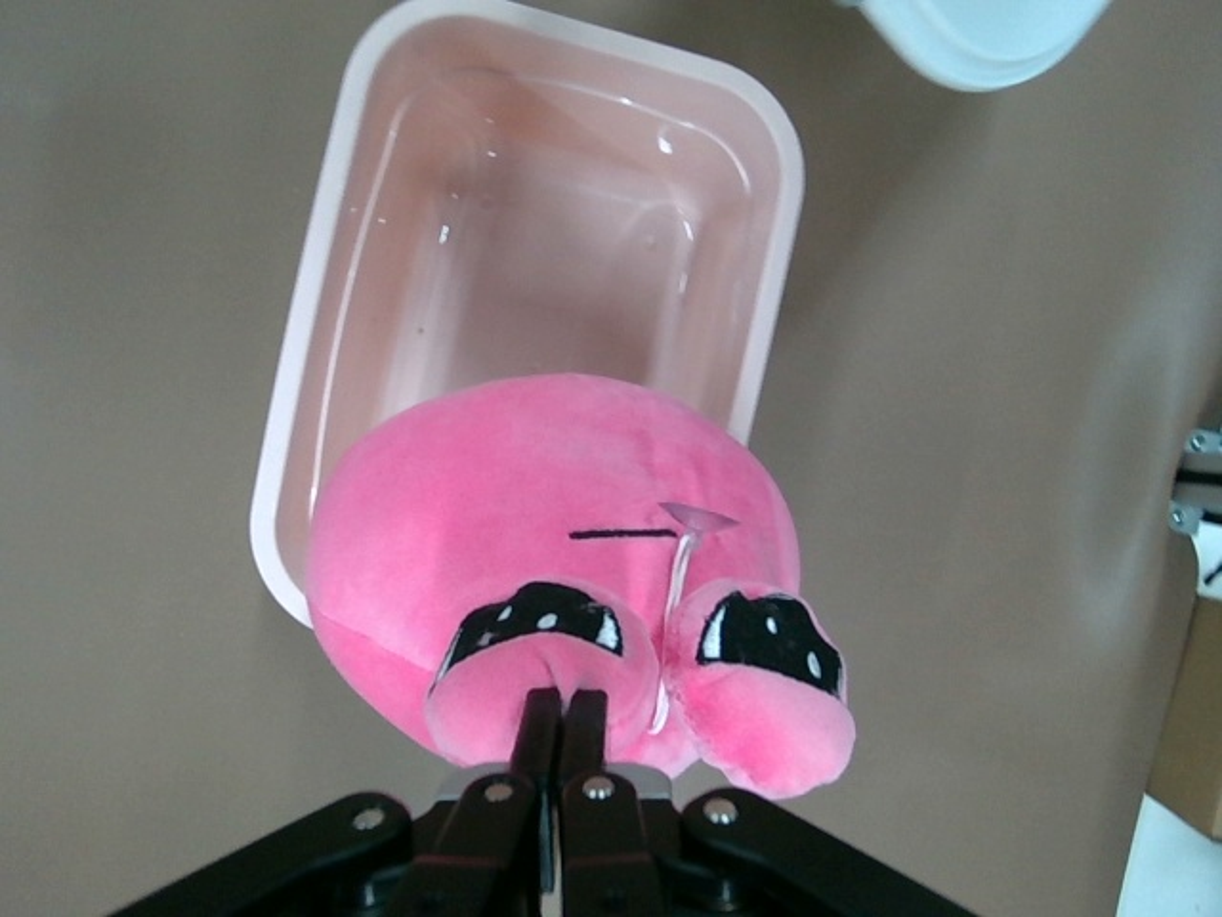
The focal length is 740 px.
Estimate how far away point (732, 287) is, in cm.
43.7
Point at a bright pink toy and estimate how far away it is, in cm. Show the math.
Location: (556, 535)
Endpoints: (310, 547), (801, 601)
Size in pixels = √((801 - 310)² + (601 - 547)²) = 494 px
True size ≈ 14.0 cm
Depth = focal length · true size / size in pixels = 740 · 14.0 / 494 = 21.0 cm
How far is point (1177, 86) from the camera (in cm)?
53.6
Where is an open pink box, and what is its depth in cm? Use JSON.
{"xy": [556, 247], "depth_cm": 50.3}
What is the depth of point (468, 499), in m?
0.208
